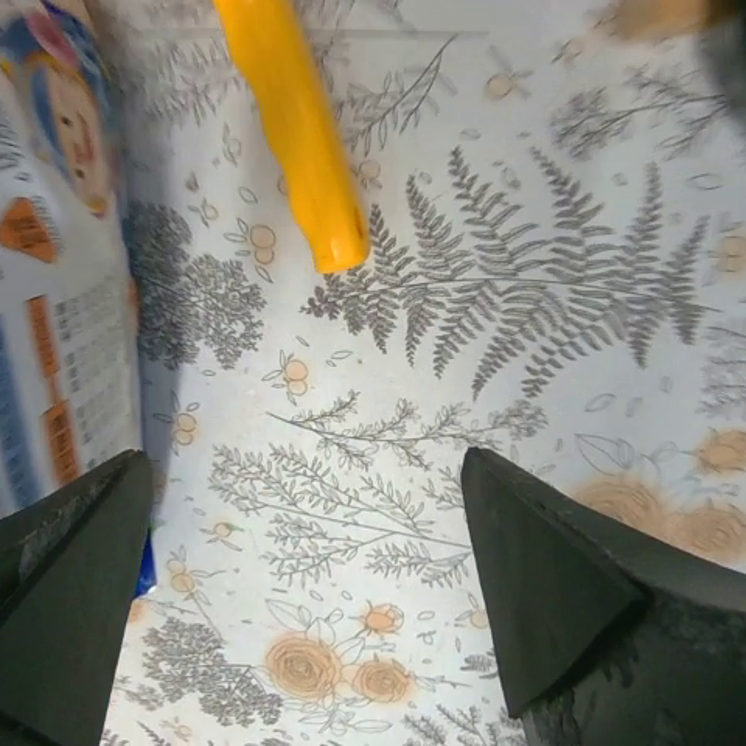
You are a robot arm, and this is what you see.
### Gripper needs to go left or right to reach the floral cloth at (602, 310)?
Right for the floral cloth.

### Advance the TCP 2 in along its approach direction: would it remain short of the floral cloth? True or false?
true

